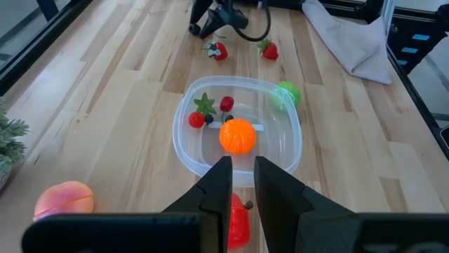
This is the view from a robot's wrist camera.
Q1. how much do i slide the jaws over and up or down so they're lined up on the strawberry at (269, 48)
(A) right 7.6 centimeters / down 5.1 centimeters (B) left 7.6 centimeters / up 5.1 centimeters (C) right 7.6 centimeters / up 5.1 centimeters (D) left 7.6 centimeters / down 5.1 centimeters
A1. (C)

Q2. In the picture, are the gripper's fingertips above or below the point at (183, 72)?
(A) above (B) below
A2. (B)

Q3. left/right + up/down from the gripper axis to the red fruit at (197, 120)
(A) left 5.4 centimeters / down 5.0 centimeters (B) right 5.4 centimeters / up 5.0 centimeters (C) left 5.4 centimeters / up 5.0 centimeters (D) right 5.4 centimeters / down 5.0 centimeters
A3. (A)

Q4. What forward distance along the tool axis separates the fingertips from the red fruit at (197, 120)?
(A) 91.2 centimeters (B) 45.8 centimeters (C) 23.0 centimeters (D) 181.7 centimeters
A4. (C)

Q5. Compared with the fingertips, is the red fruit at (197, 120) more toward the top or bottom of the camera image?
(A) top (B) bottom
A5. (A)

